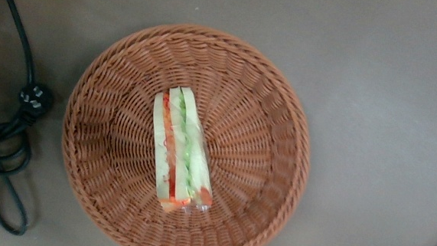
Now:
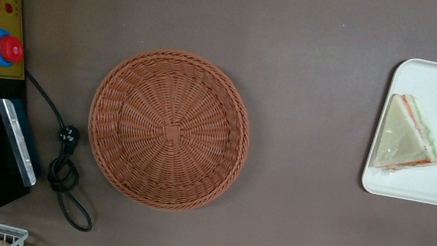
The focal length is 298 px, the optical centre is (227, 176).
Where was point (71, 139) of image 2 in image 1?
[37, 105]
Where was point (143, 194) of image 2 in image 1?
[116, 222]
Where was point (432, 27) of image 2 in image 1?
out of view
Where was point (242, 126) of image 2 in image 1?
[295, 187]
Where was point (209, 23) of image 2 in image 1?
[302, 24]
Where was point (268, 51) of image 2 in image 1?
[362, 96]
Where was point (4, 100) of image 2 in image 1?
out of view
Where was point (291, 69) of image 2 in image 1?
[381, 132]
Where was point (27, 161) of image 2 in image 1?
out of view
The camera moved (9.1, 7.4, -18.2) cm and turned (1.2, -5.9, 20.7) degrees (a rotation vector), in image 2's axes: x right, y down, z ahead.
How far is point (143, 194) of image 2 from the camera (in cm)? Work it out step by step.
Match in image 1: (116, 222)
Lens distortion: small
Corrected for the turn = (116, 222) rotated by (-1.2, 5.9, -20.7) degrees = (172, 257)
Shift in y = 257 - 194 = 63 px
Pixels from centre = 257 - 176 = 81 px
Depth = (focal length × move down - pixels from centre × move ahead) / shift = (298 × 7.4 - 81 × (-18.2)) / 63 = (2205.2 - (-1474.2)) / 63 = 3679.4 / 63 = 58.4 cm
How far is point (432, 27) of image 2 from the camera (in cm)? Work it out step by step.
Match in image 1: out of view, so can't triangulate
Depth ≈ 53.3 cm
